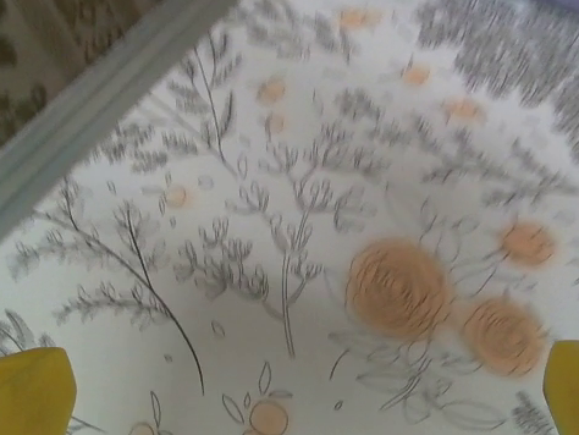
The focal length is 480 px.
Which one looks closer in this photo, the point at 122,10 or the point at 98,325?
the point at 98,325

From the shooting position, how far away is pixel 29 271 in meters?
0.189

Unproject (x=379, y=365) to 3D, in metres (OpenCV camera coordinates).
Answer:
(0.032, 0.052, 0.170)

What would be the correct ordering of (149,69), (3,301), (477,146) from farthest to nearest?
1. (149,69)
2. (477,146)
3. (3,301)

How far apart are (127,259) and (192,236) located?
0.027 metres

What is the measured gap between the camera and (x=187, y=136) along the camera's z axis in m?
0.213

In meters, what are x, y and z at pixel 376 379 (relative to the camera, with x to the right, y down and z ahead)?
(0.031, 0.056, 0.168)

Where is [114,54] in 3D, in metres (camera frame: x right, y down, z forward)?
(-0.097, -0.091, 0.260)

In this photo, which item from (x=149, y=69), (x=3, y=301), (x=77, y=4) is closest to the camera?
(x=3, y=301)

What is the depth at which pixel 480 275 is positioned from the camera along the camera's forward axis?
182mm

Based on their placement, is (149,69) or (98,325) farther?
(149,69)

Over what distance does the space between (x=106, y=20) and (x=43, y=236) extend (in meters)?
0.160

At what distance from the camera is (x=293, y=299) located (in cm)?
18.1

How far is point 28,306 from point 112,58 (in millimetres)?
142

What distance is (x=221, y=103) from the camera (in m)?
0.221

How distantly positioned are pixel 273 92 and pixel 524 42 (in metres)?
0.130

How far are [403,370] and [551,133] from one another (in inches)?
4.97

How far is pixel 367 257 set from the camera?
0.614ft

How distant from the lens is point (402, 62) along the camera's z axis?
0.748 feet

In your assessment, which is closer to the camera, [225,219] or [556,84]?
[225,219]

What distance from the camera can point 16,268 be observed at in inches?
7.47

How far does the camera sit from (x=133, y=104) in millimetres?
223

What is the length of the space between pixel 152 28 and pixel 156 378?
183mm
